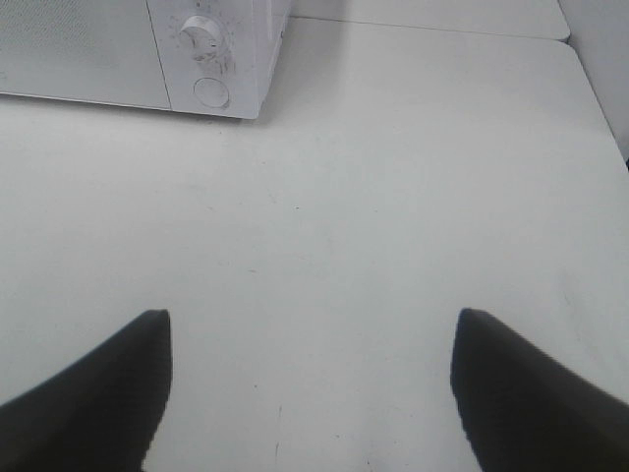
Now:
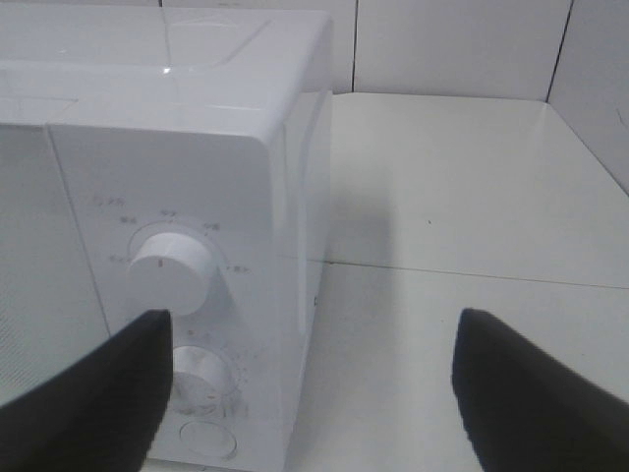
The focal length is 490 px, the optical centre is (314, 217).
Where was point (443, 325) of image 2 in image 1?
[375, 57]
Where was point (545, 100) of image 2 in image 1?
out of view
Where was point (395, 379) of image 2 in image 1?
[336, 85]
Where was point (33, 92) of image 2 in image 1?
out of view
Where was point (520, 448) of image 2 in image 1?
on the gripper
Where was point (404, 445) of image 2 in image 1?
[336, 116]
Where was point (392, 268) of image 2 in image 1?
[343, 21]
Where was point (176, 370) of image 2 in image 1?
[191, 26]
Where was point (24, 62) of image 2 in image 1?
out of view
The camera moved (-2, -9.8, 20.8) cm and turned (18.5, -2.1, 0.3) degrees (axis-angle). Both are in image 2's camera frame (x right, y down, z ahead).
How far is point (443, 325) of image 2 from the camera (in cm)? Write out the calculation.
Same point in image 1: (375, 57)
Lens distortion: small
Corrected for the turn = (375, 57) rotated by (-18.5, 2.1, -0.3) degrees = (390, 220)
Parallax in y = 220 − 325 = -105 px
Pixels from centre = 220 − 217 = 3 px
Depth = (focal length × move down − pixels from centre × move ahead) / parallax = (490 × (-9.8) − 3 × 20.8) / (-105) = (-4802 − 62.4) / (-105) = -4864.4 / (-105) = 46.3 cm
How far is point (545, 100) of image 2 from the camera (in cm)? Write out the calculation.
Same point in image 1: out of view, so can't triangulate
Estimated depth ≈ 100.8 cm
